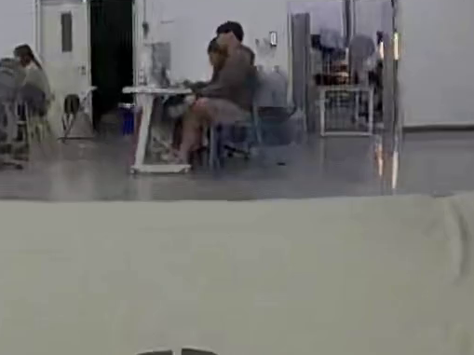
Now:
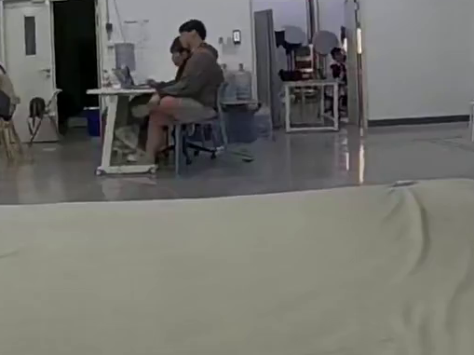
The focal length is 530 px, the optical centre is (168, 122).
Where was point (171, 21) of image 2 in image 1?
[207, 22]
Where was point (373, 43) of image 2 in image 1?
[410, 49]
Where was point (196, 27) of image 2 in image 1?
[234, 29]
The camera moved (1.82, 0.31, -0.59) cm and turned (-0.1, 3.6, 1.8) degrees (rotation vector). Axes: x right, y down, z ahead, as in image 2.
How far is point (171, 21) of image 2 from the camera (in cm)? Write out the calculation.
Match in image 1: (207, 22)
Lens distortion: small
Without the rotation = (207, 22) rotated by (0.1, -3.6, -1.8) degrees = (170, 21)
Parallax in x = 170 - 171 = -1 px, too small to triangulate
Depth by eye ≈ 722.5 cm
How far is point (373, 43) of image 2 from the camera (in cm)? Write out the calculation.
Match in image 1: (410, 49)
Lens distortion: too large to triangulate
Depth by eye ≈ 745.9 cm
